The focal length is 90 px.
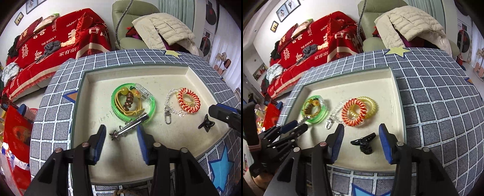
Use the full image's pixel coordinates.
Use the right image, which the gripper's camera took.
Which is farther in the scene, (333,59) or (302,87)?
(333,59)

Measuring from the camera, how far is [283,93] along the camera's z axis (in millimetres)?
1346

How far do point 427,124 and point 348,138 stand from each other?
0.149 m

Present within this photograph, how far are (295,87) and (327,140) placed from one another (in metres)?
0.420

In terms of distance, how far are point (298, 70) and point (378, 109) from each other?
131.0 cm

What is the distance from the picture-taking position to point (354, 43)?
755 mm

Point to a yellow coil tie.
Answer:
[372, 105]

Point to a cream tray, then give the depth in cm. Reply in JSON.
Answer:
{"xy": [375, 84], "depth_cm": 22.6}

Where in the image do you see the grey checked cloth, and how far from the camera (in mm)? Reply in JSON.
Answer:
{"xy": [438, 105], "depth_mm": 143}

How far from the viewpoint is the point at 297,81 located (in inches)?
43.99

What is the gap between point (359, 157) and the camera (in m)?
0.136

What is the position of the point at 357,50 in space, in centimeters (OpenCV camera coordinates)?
(-3.3, -49.7, 77.9)

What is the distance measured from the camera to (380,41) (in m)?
0.548

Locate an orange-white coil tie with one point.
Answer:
[353, 114]

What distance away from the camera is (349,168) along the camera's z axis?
101 mm

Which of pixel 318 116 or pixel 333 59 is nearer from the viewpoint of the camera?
pixel 318 116

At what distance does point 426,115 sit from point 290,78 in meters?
1.593

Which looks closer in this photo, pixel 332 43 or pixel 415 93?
pixel 415 93

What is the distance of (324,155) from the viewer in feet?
0.209

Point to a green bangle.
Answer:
(324, 114)

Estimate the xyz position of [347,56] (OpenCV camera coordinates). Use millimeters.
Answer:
(-133, -446, 800)

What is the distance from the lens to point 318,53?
0.933m
